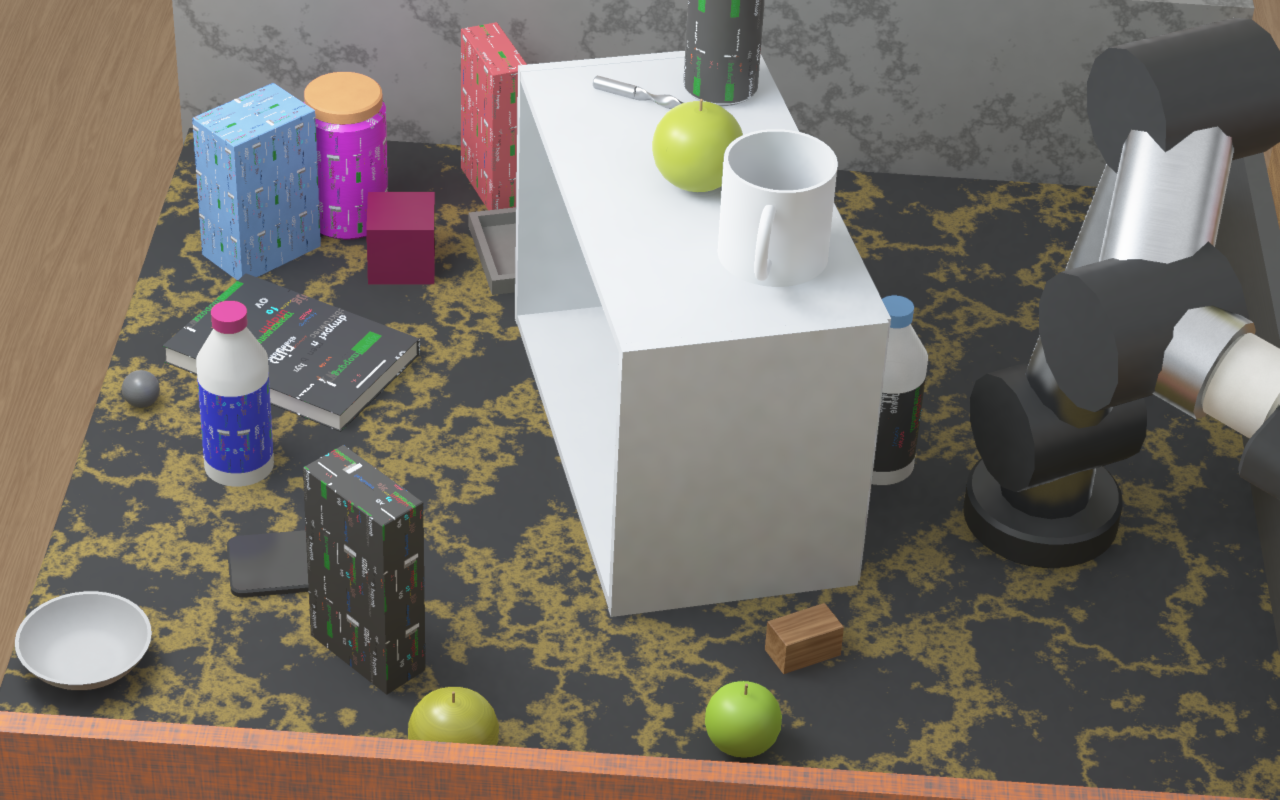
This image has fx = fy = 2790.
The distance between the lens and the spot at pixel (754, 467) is 227 cm.
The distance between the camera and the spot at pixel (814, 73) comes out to 282 cm.
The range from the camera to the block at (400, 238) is 265 cm.
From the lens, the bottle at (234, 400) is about 239 cm away.
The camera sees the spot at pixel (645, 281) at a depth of 223 cm.
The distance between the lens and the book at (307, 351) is 257 cm.
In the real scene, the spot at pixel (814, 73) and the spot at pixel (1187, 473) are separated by 59 cm, point to point.
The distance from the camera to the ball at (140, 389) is 250 cm.
